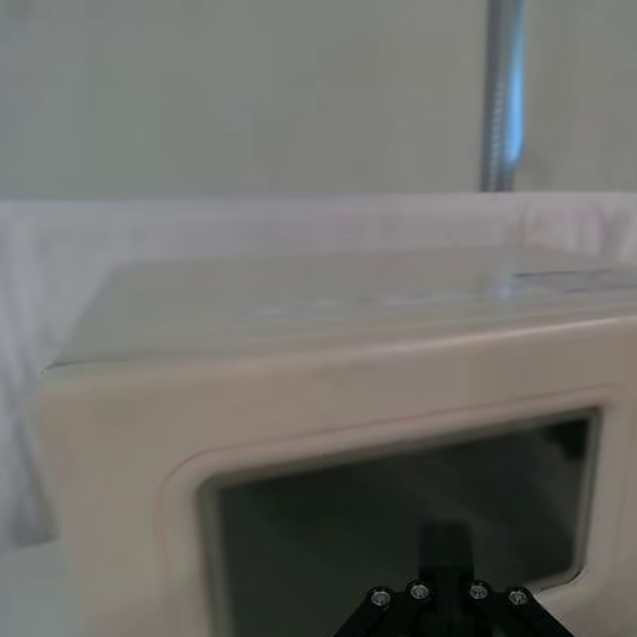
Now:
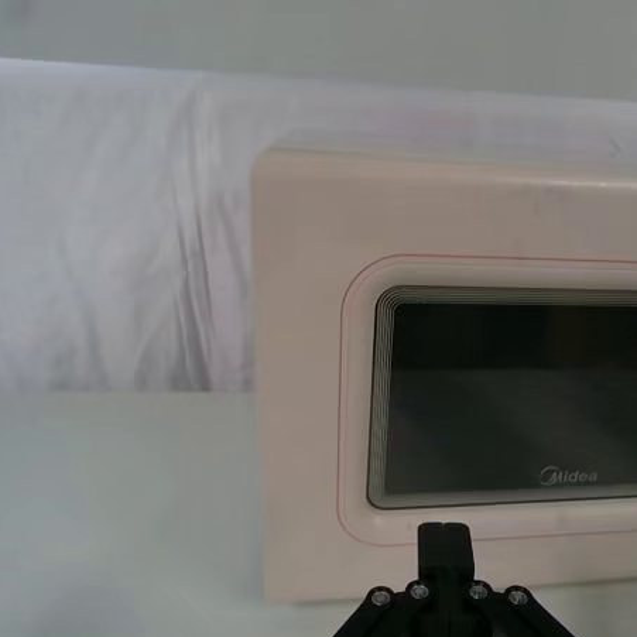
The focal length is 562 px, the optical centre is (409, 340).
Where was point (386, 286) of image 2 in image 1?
[200, 479]
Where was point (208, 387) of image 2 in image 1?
[57, 530]
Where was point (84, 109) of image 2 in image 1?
out of view
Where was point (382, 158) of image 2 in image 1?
[178, 360]
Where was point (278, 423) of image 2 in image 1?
[104, 633]
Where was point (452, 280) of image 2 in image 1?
[269, 459]
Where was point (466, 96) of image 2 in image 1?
[299, 205]
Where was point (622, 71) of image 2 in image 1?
[451, 154]
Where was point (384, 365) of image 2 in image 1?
[214, 548]
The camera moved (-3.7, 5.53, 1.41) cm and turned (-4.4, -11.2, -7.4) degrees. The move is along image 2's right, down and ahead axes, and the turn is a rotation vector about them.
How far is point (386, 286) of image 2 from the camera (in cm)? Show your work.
In image 1: (200, 479)
Lens distortion: small
Without the rotation = (200, 479) rotated by (4.4, 11.2, 7.4) degrees = (308, 409)
Parallax in y = 409 - 286 = 123 px
Pixels from centre = 409 - 340 = 69 px
Depth = (focal length * move down - pixels from centre * move ahead) / parallax = (562 * 5.53 - 69 * 1.41) / 123 = (3107.86 - 97.29) / 123 = 3010.57 / 123 = 24.5 cm
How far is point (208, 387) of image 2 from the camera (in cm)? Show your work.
In image 1: (57, 530)
Lens distortion: small
Without the rotation = (57, 530) rotated by (4.4, 11.2, 7.4) degrees = (184, 433)
Parallax in y = 433 - 387 = 46 px
Pixels from centre = 433 - 340 = 93 px
Depth = (focal length * move down - pixels from centre * move ahead) / parallax = (562 * 5.53 - 93 * 1.41) / 46 = (3107.86 - 131.13) / 46 = 2976.73 / 46 = 64.7 cm
